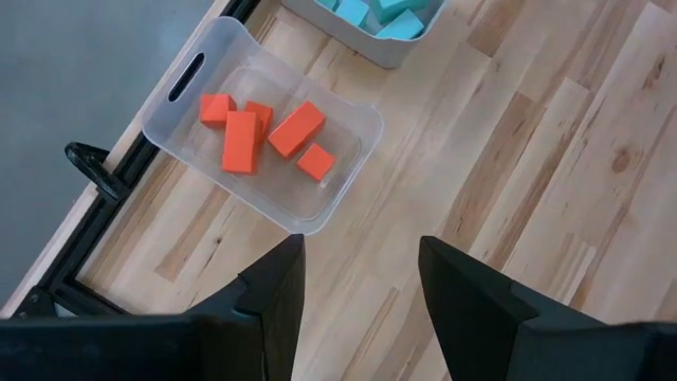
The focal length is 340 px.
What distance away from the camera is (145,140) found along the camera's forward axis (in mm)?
376

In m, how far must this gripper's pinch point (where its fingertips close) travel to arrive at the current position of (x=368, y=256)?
0.282

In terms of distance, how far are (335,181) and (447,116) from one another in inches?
6.03

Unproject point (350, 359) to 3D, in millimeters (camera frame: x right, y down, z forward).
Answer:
(11, 183, 376)

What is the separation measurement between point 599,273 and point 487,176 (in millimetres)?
174

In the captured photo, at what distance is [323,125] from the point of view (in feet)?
1.237

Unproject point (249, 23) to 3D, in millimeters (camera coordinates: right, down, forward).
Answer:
(-107, -199, 399)

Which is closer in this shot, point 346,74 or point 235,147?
point 235,147

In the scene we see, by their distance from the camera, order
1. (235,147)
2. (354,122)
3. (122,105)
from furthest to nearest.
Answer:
(122,105) > (354,122) > (235,147)

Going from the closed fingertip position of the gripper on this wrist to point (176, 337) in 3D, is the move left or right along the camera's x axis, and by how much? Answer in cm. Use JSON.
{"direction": "left", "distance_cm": 2.8}

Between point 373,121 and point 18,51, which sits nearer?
point 373,121

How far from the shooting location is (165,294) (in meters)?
0.372

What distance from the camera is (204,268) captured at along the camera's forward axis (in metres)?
0.376

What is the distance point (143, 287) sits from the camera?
1.218 ft

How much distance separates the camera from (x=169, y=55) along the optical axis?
1.273 meters

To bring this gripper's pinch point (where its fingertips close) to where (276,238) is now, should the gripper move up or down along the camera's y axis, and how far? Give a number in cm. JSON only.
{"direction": "down", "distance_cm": 3.1}

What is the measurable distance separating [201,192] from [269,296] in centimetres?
34.5

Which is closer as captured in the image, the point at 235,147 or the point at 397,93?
the point at 235,147

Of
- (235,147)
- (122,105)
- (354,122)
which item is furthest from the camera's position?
(122,105)

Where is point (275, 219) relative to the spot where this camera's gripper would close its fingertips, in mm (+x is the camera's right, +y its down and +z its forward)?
(-83, 10, 274)

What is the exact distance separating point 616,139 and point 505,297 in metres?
0.468

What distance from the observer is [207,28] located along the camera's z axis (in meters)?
0.349

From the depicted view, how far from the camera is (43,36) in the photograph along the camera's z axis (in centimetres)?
126.6

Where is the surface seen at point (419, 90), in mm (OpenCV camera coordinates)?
(93, -122, 404)

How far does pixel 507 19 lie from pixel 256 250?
40.9 centimetres

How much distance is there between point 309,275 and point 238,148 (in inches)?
6.23

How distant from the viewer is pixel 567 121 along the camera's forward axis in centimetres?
41.2
